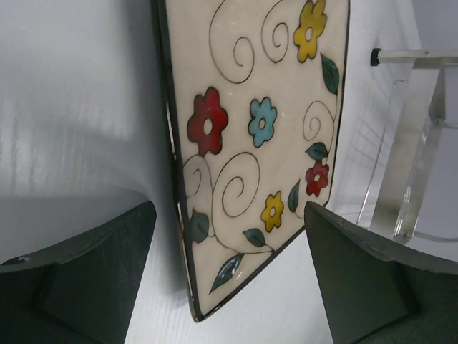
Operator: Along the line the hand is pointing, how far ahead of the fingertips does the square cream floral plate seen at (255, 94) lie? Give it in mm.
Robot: Ignoring sideways offset, the square cream floral plate seen at (255, 94) is ahead of the fingertips along the gripper's pointing direction by 74 millimetres.
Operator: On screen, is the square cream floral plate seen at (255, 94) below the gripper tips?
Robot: No.
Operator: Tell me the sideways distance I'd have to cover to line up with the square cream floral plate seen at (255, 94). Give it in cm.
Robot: The sideways correction needed to align the end effector with the square cream floral plate seen at (255, 94) is 1.7 centimetres to the right.
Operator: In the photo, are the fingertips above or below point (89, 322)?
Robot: The fingertips appear above point (89, 322) in the photo.
